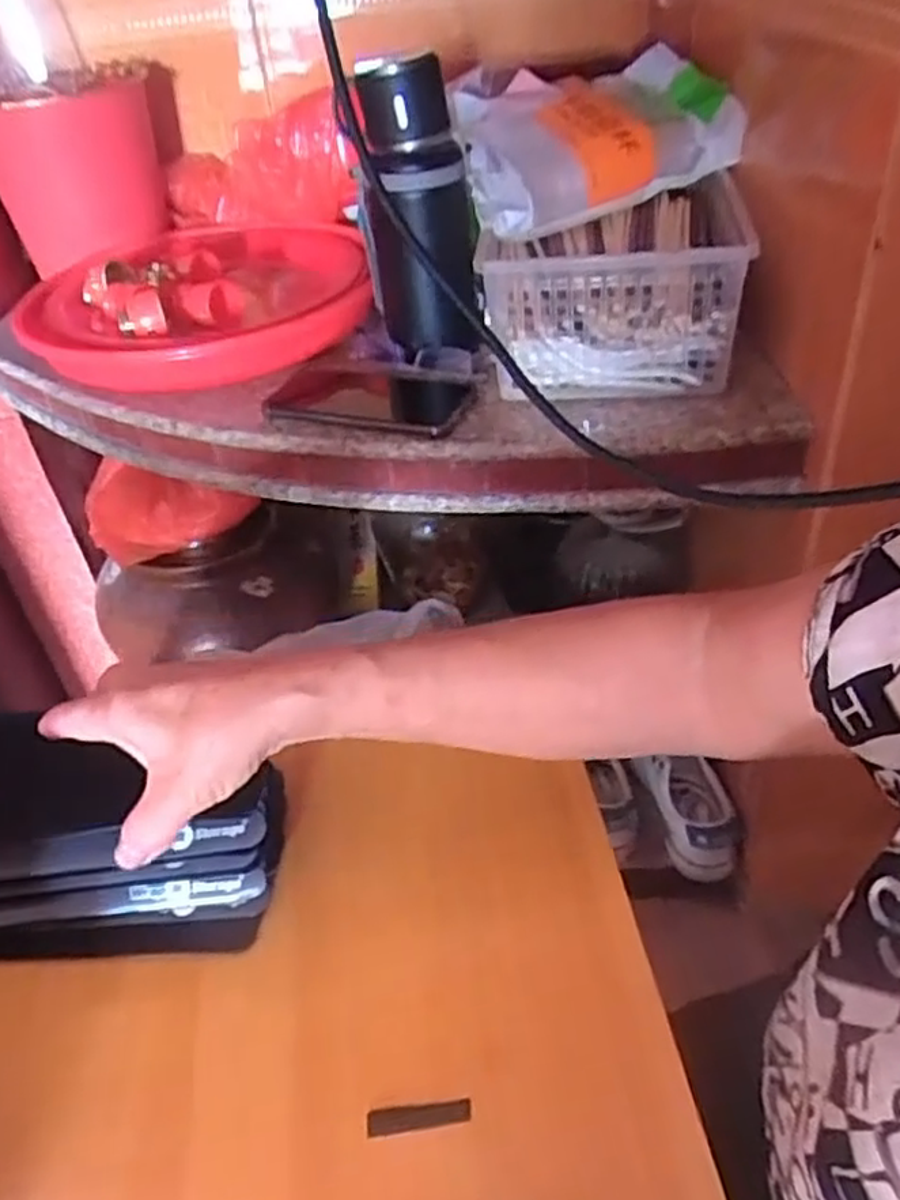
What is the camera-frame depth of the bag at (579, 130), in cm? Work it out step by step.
Edge pixels: (467, 177), (742, 105)
Physical size across the line of sight ≈ 24.4 cm
Size in pixels = √((742 - 467)² + (177 - 105)²) = 284 px
Focal length ≈ 860 px
Distance = focal length × physical size / size in pixels = 860 × 24.4 / 284 = 73.9 cm
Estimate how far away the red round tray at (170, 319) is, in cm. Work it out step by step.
Edge pixels: (13, 333), (370, 282)
Physical size across the line of sight ≈ 36.9 cm
Size in pixels = √((370 - 13)² + (333 - 282)²) = 361 px
Distance = focal length × physical size / size in pixels = 860 × 36.9 / 361 = 87.9 cm
